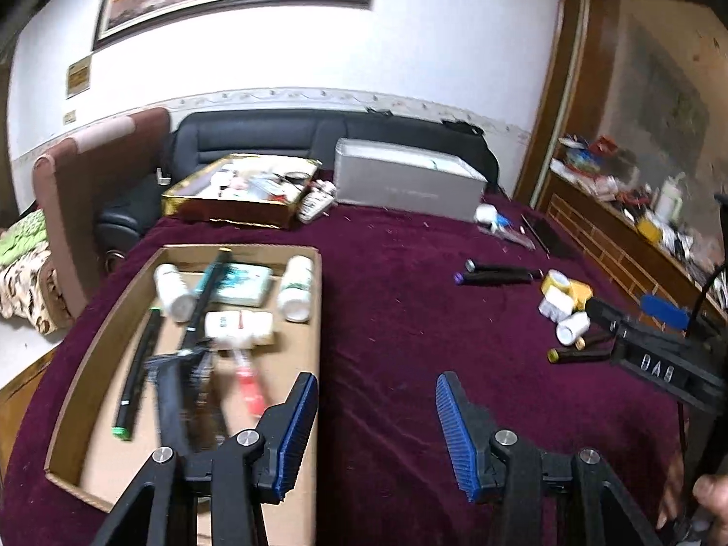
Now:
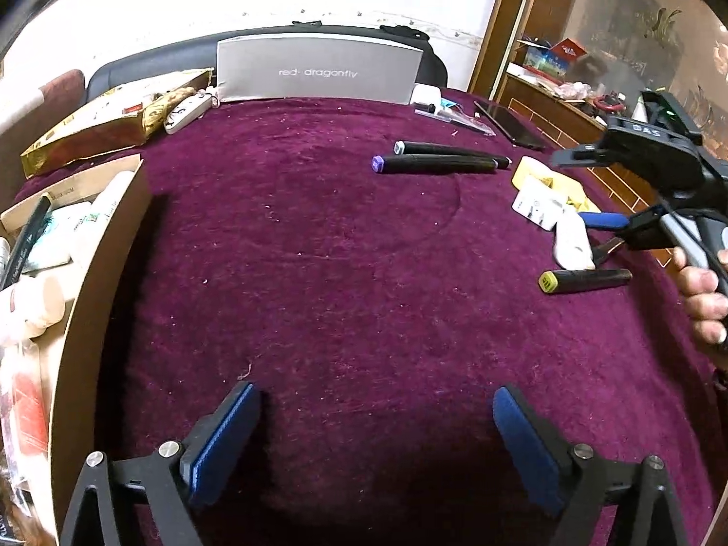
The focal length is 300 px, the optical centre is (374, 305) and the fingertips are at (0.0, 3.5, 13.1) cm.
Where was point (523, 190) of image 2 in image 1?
[547, 297]
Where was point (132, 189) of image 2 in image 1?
[320, 274]
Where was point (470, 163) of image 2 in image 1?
[514, 278]
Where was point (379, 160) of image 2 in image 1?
[459, 276]
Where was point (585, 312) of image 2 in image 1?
[574, 375]
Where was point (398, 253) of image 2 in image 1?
[471, 336]
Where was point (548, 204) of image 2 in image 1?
[562, 307]
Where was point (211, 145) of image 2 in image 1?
[346, 246]
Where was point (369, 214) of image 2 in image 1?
[455, 312]
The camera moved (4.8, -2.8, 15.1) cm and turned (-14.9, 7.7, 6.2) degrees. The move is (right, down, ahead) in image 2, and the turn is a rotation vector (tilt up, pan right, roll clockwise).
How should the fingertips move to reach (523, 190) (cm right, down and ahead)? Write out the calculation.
In image 1: (547, 297)
Lens distortion: too large to triangulate
Depth ≈ 23.0 cm
Right of the camera ≈ 13.3 cm
Down from the camera ≈ -10.3 cm
Offset = (right, down, depth) - fingertips = (13.3, -10.3, 23.0) - (0.0, 3.5, 13.1) = (13.3, -13.8, 9.9) cm
Is that point where the fingertips would close? no
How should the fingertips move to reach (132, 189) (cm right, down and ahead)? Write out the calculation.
In image 1: (320, 274)
Lens distortion: too large to triangulate
Depth ≈ 13.5 cm
Right of the camera ≈ -15.6 cm
Down from the camera ≈ -7.5 cm
Offset = (right, down, depth) - fingertips = (-15.6, -7.5, 13.5) - (0.0, 3.5, 13.1) = (-15.6, -11.0, 0.4) cm
Is that point where the fingertips would close? no
